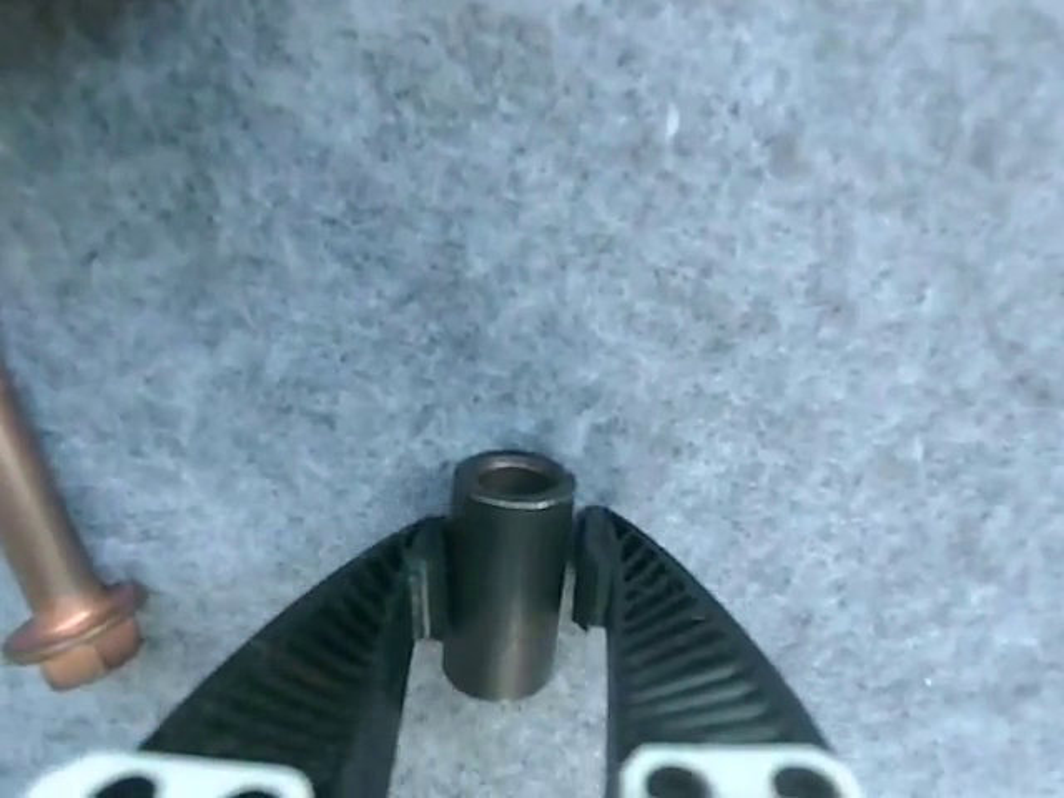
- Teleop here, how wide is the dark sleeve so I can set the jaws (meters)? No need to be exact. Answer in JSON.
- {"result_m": 0.02}
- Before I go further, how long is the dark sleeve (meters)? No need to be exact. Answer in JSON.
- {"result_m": 0.04}
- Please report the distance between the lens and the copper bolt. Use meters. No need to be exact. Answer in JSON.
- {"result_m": 0.11}
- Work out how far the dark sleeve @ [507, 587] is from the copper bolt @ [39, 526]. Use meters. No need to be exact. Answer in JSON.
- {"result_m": 0.07}
